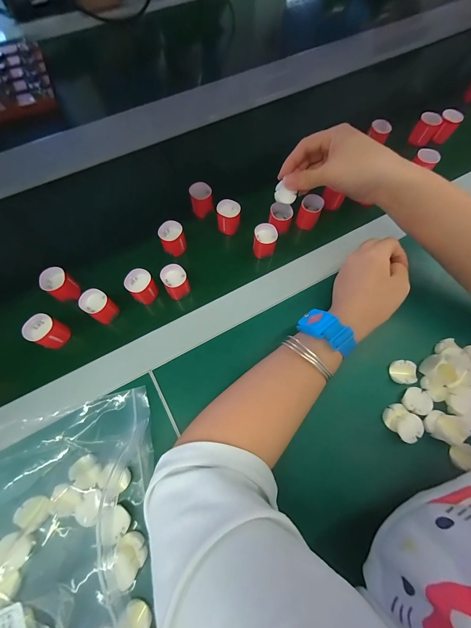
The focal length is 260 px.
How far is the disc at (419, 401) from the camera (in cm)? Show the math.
Edges: (404, 394), (433, 408)
Actual size ≈ 3.4 cm
Size in pixels = √((433 − 404)² + (408 − 394)²) = 32 px
Depth = focal length × actual size ÷ size in pixels = 260 × 3.4 ÷ 32 = 27.6 cm
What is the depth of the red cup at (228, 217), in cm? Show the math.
Edges: (228, 199), (228, 235)
Actual size ≈ 4.9 cm
Size in pixels = 235 − 199 = 36 px
Depth = focal length × actual size ÷ size in pixels = 260 × 4.9 ÷ 36 = 35.4 cm
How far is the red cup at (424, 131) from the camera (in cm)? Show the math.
Edges: (435, 112), (415, 146)
Actual size ≈ 6.3 cm
Size in pixels = √((435 − 415)² + (146 − 112)²) = 39 px
Depth = focal length × actual size ÷ size in pixels = 260 × 6.3 ÷ 39 = 42.0 cm
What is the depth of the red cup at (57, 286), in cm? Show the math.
Edges: (41, 272), (79, 297)
Actual size ≈ 5.4 cm
Size in pixels = √((79 − 41)² + (297 − 272)²) = 45 px
Depth = focal length × actual size ÷ size in pixels = 260 × 5.4 ÷ 45 = 31.2 cm
